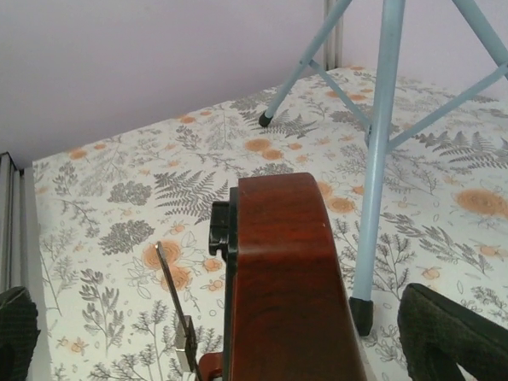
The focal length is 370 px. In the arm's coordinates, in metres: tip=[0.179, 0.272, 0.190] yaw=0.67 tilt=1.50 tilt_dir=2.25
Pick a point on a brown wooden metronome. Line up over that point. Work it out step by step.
Brown wooden metronome: pixel (289, 333)
Going straight down, the gripper lands at: (220, 312)
Gap right in the picture ≈ 0.018 m
Gap up in the picture ≈ -0.004 m
Picture right, in the arm's axes = (cos(yaw), sin(yaw)) = (cos(0.67), sin(0.67)) = (0.784, 0.621)
Picture up, in the arm's axes = (-sin(yaw), cos(yaw)) = (-0.621, 0.784)
Move = gap right * picture right + gap up * picture up = 0.018 * (0.784, 0.621) + (-0.004) * (-0.621, 0.784) = (0.017, 0.008) m
New position = tip + move = (0.179, 0.272) + (0.017, 0.008) = (0.196, 0.280) m
Distance to move = sqrt(0.017^2 + 0.008^2) = 0.019 m
Lined up to begin with (within 0.02 m)? 0.019 < 0.02, so yes
